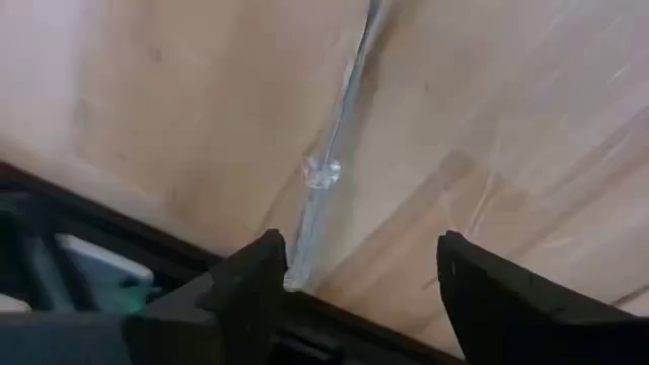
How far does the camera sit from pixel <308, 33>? 10.4cm.
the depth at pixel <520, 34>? 10.0cm.
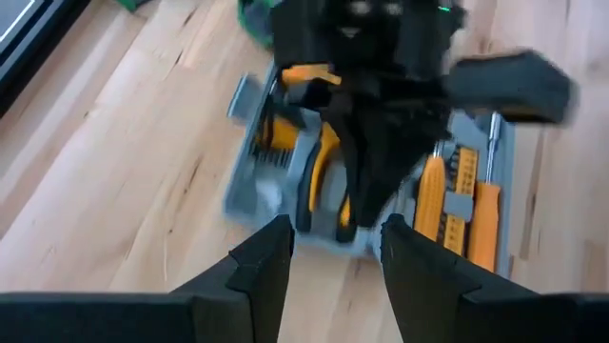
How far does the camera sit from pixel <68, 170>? 25.5cm.
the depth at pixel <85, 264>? 24.0cm.
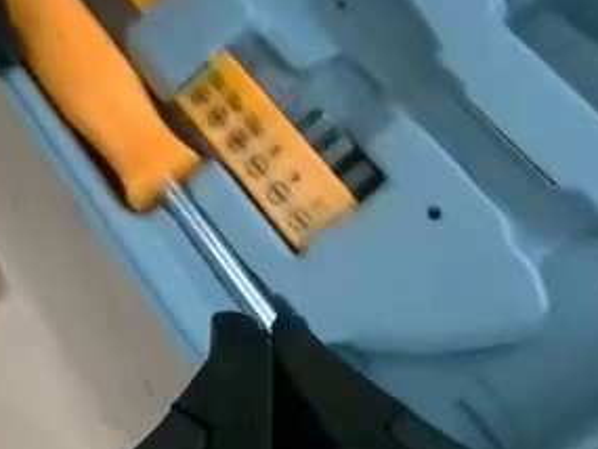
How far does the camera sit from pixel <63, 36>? 16.0cm.
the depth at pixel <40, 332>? 18.0cm.
